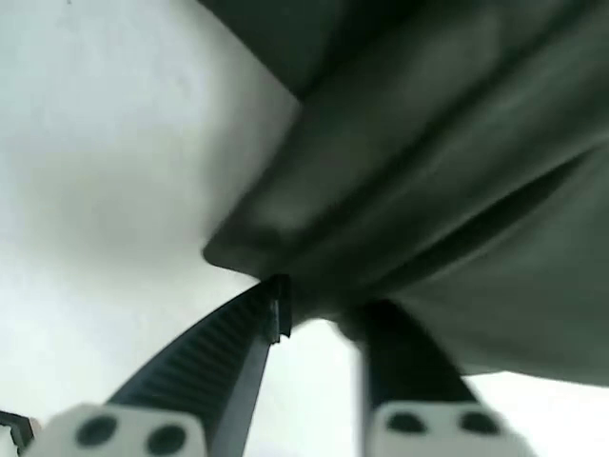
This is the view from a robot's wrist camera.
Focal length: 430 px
**Question:** How long would a straight line from pixel (236, 127) to the dark shirt located at (428, 189) be?
**Answer:** 5.5cm.

**Question:** How long would a straight line from pixel (342, 145) to pixel (50, 215) be?
**Answer:** 9.6cm.

**Question:** How long would a straight line from pixel (456, 334) to pixel (420, 347) be?
**Answer:** 5.2cm.

**Question:** How long would a straight line from pixel (47, 359) to pixel (419, 397) be?
**Answer:** 15.8cm.

**Question:** In this picture, how far from the camera is the dark shirt located at (428, 189)?
**Answer:** 11.4cm.

**Question:** For this image, determine the depth of pixel (419, 397).
**Answer:** 8.4cm.

